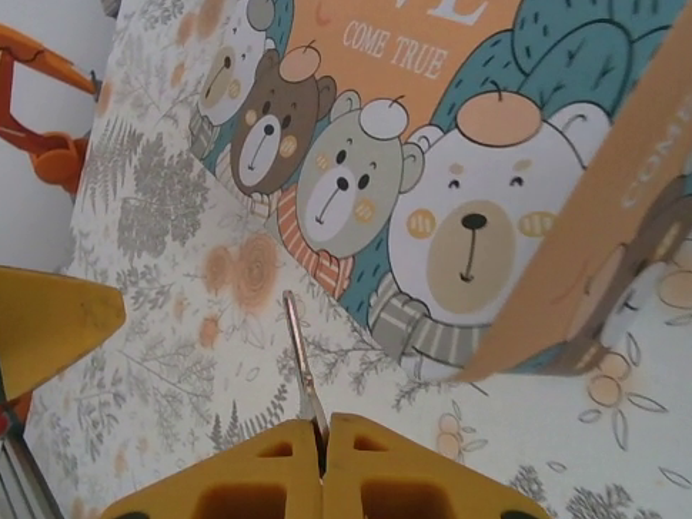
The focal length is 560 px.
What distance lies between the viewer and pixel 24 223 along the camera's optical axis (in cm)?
63.0

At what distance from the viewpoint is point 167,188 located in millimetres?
422

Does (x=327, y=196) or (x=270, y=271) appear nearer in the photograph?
(x=327, y=196)

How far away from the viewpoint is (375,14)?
0.163 m

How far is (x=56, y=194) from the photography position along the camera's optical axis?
0.647 metres

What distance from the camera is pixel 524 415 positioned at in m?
0.190

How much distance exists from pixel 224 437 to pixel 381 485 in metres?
0.262

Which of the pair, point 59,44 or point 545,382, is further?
point 59,44

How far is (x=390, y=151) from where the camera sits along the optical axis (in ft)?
0.493

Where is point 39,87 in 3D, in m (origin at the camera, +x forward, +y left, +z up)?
(0.615, 0.349, 0.196)

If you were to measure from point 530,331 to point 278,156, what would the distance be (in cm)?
9.9

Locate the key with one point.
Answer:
(304, 360)

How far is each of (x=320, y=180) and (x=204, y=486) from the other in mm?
113

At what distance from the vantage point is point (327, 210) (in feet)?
0.543

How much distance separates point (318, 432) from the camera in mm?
86

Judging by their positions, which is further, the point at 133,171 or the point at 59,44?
the point at 59,44

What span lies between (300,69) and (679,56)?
11.4 centimetres

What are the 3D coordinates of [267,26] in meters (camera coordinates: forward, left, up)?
(0.207, 0.030, 0.088)
